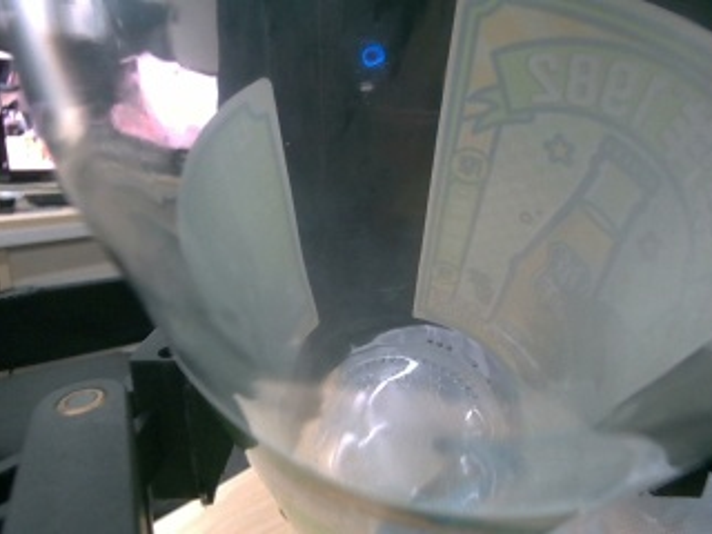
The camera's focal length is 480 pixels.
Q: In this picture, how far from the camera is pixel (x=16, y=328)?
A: ~78.2 centimetres
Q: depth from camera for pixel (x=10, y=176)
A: ~151.9 centimetres
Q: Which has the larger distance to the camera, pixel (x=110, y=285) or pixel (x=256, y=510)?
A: Pixel (x=110, y=285)
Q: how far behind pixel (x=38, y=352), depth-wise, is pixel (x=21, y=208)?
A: ~53.2 centimetres
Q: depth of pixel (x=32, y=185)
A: ~156.2 centimetres
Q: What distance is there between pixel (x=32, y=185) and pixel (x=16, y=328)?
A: ~99.6 centimetres
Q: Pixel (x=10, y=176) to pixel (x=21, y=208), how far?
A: ~23.7 centimetres
